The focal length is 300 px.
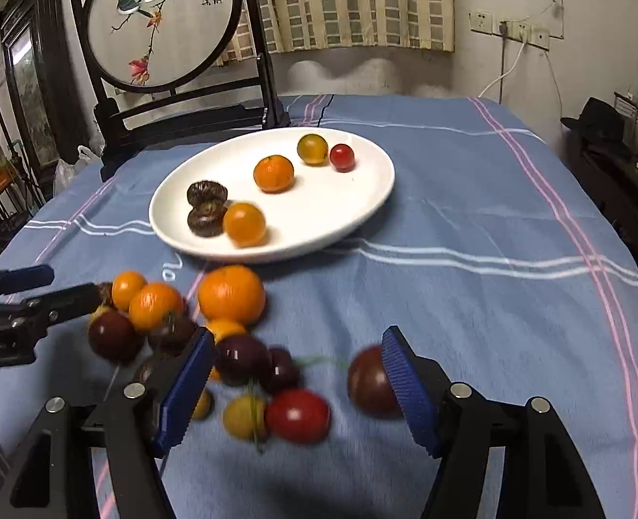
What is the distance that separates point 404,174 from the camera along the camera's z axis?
1.071 feet

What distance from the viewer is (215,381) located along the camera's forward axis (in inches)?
6.61

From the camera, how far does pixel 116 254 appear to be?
272 millimetres

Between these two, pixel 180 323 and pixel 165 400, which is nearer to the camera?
pixel 165 400

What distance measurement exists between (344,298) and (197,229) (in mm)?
147

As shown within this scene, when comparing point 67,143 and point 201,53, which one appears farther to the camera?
point 67,143

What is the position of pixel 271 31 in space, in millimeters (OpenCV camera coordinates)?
(-142, -753, 762)

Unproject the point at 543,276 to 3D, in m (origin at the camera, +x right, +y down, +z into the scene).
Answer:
(0.187, 0.015, 0.195)

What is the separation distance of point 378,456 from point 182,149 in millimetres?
530

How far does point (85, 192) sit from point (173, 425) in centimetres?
55.2

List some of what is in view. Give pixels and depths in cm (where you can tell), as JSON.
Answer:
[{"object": "red tomato", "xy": [298, 416], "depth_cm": 12.9}, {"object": "round embroidered screen", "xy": [163, 13]}, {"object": "dark plum", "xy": [370, 380], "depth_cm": 13.2}, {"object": "white plate", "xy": [346, 211]}]

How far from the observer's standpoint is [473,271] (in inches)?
8.38

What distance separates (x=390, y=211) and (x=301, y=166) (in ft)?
0.44

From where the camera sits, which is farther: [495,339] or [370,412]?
[495,339]

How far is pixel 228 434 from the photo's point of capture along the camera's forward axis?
0.14 meters

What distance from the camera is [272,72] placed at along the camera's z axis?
391mm

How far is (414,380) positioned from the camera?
0.08 metres

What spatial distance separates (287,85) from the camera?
99.8cm
